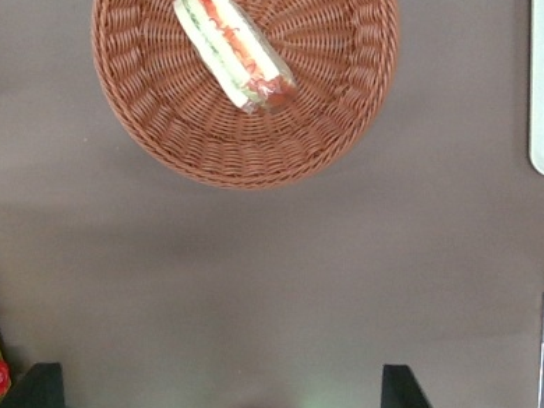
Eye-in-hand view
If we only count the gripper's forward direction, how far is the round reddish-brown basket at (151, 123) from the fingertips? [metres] 0.412 metres
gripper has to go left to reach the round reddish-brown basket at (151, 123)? Yep
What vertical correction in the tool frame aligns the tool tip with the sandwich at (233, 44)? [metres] Up by 0.133 metres
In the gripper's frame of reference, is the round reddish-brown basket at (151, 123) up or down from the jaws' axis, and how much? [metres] Up by 0.063 metres
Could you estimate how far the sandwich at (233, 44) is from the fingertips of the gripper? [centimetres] 36.0 centimetres
